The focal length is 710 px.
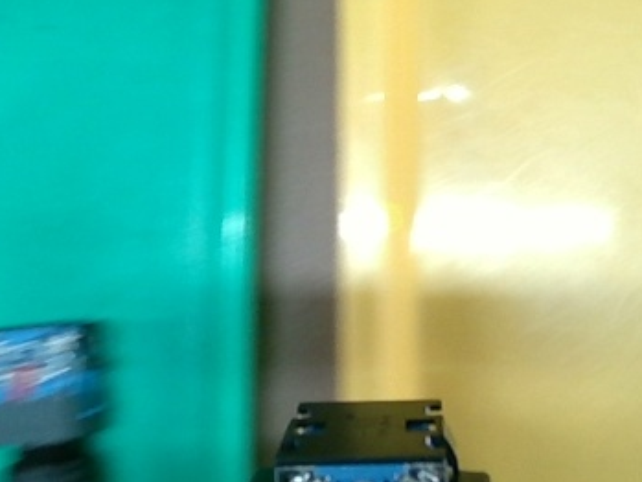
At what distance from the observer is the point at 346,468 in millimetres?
138

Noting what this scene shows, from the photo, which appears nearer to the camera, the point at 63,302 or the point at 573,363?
the point at 573,363

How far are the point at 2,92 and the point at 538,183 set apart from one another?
0.661 ft

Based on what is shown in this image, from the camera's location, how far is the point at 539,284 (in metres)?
0.252

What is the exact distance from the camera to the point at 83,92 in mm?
279

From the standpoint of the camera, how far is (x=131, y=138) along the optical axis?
27.6 cm

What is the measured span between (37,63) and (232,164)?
0.092 metres

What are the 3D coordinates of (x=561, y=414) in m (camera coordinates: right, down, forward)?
(0.087, 0.063, 0.248)

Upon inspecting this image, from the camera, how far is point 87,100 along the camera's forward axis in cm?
27.9

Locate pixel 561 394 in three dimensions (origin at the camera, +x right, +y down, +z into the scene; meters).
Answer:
(0.087, 0.056, 0.249)

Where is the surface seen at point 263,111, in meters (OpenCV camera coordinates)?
(-0.020, -0.048, 0.269)

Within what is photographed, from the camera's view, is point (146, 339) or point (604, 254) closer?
point (604, 254)

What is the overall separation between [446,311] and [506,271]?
0.087ft

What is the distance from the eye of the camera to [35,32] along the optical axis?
28.3 centimetres

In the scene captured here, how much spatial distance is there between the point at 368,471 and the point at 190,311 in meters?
0.145

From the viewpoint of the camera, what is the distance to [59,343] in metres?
0.248

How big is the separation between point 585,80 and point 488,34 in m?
0.040

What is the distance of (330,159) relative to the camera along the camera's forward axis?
0.868 feet

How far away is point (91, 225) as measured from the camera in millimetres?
277

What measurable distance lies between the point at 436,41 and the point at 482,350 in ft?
0.377
